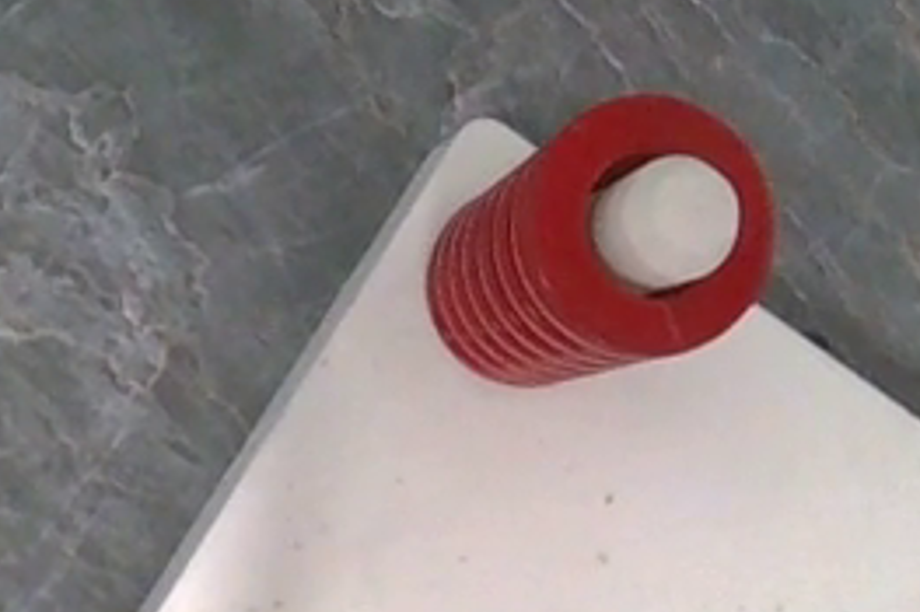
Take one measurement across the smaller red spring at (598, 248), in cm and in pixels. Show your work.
Actual span ≈ 2.8 cm
Endpoints: (528, 160), (680, 351)
Span in pixels = √((680 - 528)² + (351 - 160)²) = 244 px
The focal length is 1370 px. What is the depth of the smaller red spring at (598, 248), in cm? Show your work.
Depth = focal length · actual span / span in pixels = 1370 · 2.8 / 244 = 15.7 cm
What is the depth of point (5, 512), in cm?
20.4
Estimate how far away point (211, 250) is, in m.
0.212
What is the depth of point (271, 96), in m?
0.215
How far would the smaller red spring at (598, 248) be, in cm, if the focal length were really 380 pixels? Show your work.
Depth = focal length · actual span / span in pixels = 380 · 2.8 / 244 = 4.4 cm
